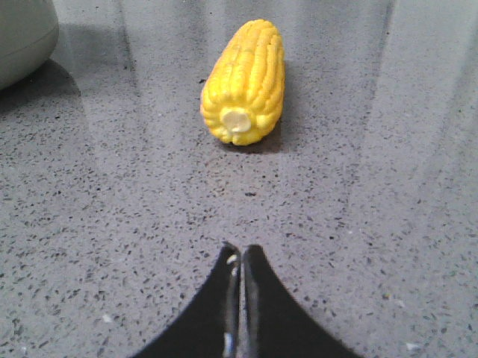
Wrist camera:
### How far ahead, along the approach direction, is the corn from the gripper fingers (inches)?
4.8

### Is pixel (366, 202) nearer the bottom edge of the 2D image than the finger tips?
no

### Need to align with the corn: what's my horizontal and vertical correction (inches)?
right 0.1, then up 1.7

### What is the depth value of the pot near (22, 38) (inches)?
11.2

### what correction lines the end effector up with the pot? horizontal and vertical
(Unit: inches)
left 6.5, then up 2.6

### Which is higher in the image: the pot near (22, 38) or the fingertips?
the pot near (22, 38)

